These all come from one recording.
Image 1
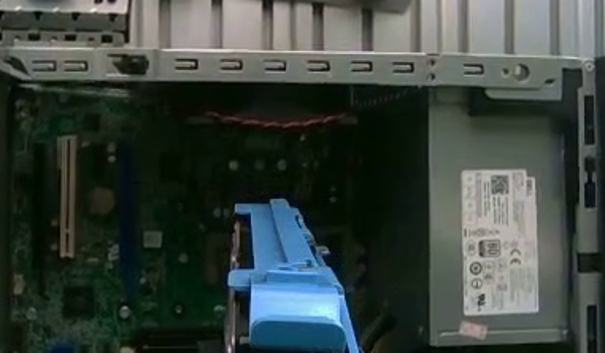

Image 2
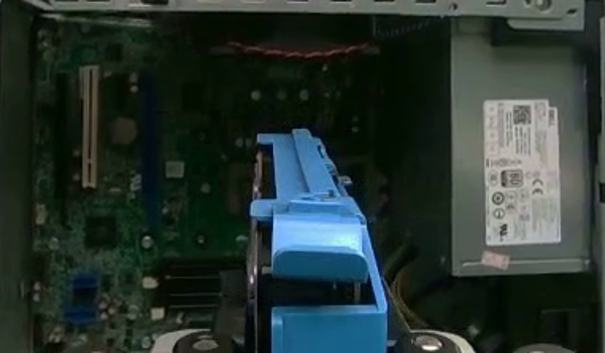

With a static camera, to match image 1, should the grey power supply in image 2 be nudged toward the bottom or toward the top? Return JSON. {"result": "toward the bottom"}
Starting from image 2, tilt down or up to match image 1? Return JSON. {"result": "up"}
